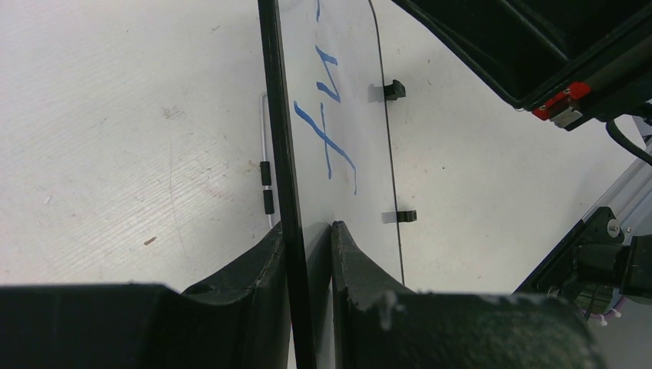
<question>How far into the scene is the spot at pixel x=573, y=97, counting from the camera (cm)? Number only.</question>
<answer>12.9</answer>
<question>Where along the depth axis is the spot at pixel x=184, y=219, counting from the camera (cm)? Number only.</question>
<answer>33.8</answer>
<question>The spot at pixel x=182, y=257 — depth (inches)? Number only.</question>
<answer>13.2</answer>
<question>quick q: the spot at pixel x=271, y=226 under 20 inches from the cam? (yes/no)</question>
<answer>Yes.</answer>
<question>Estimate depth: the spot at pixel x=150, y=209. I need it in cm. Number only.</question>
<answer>32.8</answer>
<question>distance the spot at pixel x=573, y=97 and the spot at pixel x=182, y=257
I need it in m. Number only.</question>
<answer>0.334</answer>
